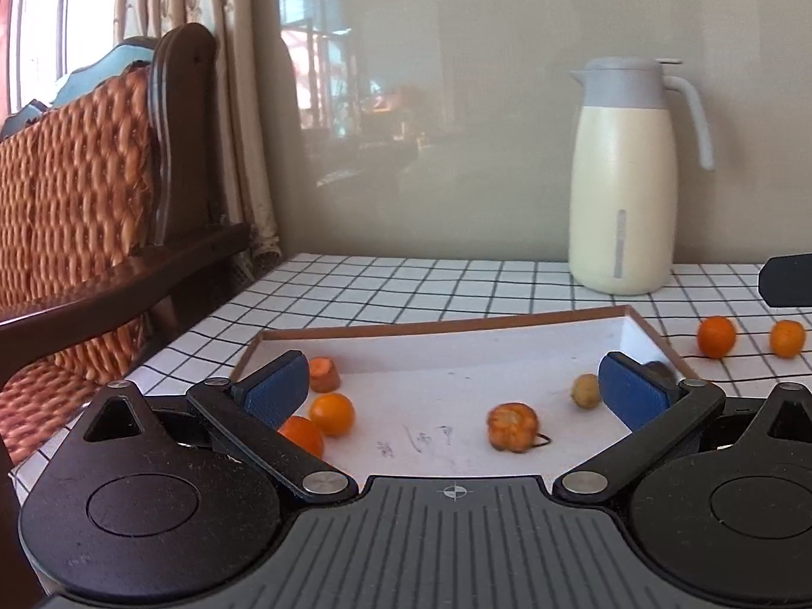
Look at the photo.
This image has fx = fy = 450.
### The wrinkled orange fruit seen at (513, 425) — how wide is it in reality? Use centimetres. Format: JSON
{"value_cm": 3.7}

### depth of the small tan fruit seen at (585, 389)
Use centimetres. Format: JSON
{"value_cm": 31.6}

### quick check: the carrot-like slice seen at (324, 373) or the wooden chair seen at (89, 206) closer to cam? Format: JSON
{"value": "carrot-like slice"}

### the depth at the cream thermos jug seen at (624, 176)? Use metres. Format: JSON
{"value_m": 0.460}

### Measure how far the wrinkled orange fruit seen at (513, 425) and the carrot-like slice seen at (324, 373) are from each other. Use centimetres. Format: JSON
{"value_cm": 15.9}

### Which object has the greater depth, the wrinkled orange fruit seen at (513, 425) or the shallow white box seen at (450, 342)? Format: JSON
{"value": "shallow white box"}

